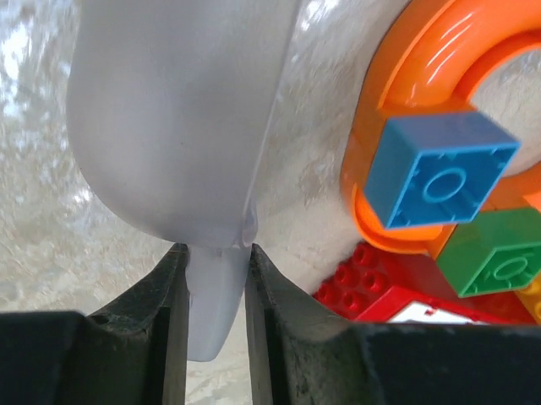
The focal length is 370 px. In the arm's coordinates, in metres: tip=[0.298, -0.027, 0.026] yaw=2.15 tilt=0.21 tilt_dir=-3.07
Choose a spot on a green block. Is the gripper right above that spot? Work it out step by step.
Green block: pixel (500, 249)
Spot straight below the gripper: (216, 267)
Error right in the picture ≈ 0.107 m
Error up in the picture ≈ 0.015 m
Picture right, in the arm's axes = (cos(yaw), sin(yaw)) = (cos(2.15), sin(2.15)) = (-0.547, 0.837)
Picture up, in the arm's axes = (-sin(yaw), cos(yaw)) = (-0.837, -0.547)
Move = error right · picture right + error up · picture up = 0.107 · (-0.547, 0.837) + 0.015 · (-0.837, -0.547) = (-0.071, 0.081) m
Goal = tip + move = (0.298, -0.027) + (-0.071, 0.081) = (0.227, 0.054) m
Distance to move = √((-0.071)² + 0.081²) = 0.108 m
Lined up (within 0.02 m)? 0.108 ≥ 0.02, so no
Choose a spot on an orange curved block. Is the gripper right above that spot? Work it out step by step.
Orange curved block: pixel (452, 38)
Spot straight below the gripper: (216, 267)
Error right in the picture ≈ 0.069 m
Error up in the picture ≈ 0.086 m
Picture right, in the arm's axes = (cos(yaw), sin(yaw)) = (cos(2.15), sin(2.15)) = (-0.547, 0.837)
Picture up, in the arm's axes = (-sin(yaw), cos(yaw)) = (-0.837, -0.547)
Move = error right · picture right + error up · picture up = 0.069 · (-0.547, 0.837) + 0.086 · (-0.837, -0.547) = (-0.110, 0.011) m
Goal = tip + move = (0.298, -0.027) + (-0.110, 0.011) = (0.188, -0.016) m
Distance to move = √((-0.110)² + 0.011²) = 0.111 m
Lined up (within 0.02 m)? 0.111 ≥ 0.02, so no
